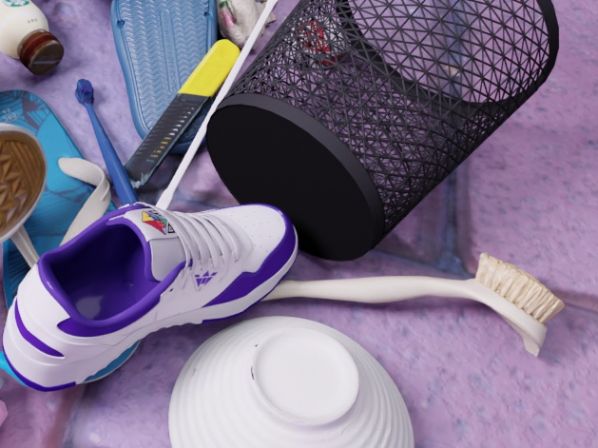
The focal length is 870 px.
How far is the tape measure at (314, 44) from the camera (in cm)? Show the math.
Opposite edges: (288, 41), (345, 41)
Physical size across the view ≈ 5.9 cm
Apparent size = 345 − 288 = 57 px
Distance from the camera = focal length × physical size ÷ apparent size = 870 × 5.9 ÷ 57 = 90.1 cm
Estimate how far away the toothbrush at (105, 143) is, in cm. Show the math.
Opposite edges: (79, 79), (129, 204)
Physical size across the view ≈ 11.8 cm
Apparent size = √((129 − 79)² + (204 − 79)²) = 135 px
Distance from the camera = focal length × physical size ÷ apparent size = 870 × 11.8 ÷ 135 = 76.0 cm
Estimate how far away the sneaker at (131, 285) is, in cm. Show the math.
Opposite edges: (2, 347), (288, 218)
Physical size across the view ≈ 22.2 cm
Apparent size = √((288 − 2)² + (347 − 218)²) = 314 px
Distance from the camera = focal length × physical size ÷ apparent size = 870 × 22.2 ÷ 314 = 61.5 cm
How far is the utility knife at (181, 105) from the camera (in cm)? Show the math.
Opposite edges: (234, 43), (129, 181)
Physical size across the view ≈ 15.4 cm
Apparent size = √((234 − 129)² + (181 − 43)²) = 173 px
Distance from the camera = focal length × physical size ÷ apparent size = 870 × 15.4 ÷ 173 = 77.4 cm
